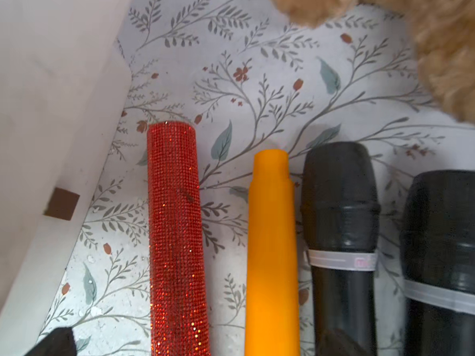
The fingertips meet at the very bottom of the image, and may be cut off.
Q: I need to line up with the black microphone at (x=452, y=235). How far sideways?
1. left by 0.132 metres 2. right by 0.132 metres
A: 2
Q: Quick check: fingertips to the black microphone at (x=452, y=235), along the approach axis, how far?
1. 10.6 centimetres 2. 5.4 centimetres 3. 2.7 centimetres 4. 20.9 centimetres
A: 2
